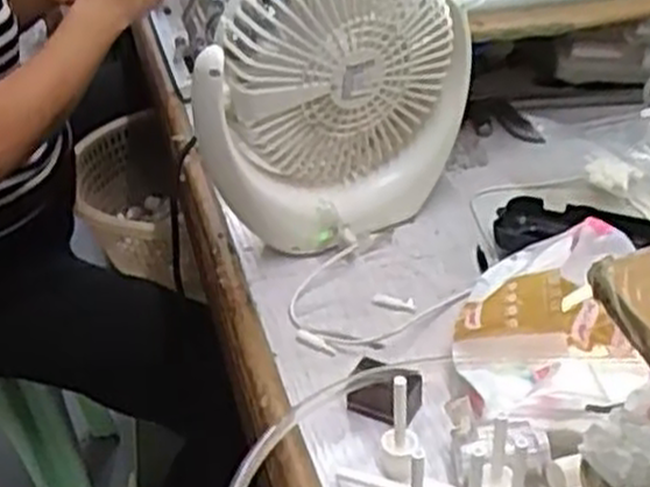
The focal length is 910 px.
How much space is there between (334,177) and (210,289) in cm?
16.1

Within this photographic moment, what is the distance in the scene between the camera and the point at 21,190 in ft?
3.098

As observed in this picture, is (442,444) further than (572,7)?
No

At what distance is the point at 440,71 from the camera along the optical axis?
0.645 m

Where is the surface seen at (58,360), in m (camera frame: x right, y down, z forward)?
(-0.286, 0.126, 0.983)

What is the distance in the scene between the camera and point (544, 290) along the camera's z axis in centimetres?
52.3

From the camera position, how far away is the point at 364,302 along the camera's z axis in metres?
0.614

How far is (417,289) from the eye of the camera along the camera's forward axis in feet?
2.072

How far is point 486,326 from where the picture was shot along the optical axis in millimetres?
536

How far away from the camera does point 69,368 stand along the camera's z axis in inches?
38.87

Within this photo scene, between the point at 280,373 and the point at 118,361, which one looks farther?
the point at 118,361

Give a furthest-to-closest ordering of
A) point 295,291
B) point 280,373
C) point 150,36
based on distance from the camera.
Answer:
point 150,36 > point 295,291 > point 280,373

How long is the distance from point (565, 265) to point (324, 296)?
6.59 inches

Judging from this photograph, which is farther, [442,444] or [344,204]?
[344,204]

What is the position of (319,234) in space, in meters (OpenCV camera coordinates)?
(-0.004, -0.006, 0.655)

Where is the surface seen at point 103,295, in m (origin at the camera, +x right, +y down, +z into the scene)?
(-0.239, 0.056, 0.981)

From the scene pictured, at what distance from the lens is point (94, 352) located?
3.210ft

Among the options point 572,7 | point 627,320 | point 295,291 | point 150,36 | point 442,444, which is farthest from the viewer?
point 150,36

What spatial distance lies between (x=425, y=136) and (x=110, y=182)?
66.0 cm

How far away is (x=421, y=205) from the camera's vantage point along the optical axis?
2.289 ft

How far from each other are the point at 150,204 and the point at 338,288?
2.175ft

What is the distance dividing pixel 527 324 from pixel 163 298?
53.8cm

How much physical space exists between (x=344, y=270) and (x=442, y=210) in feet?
0.345
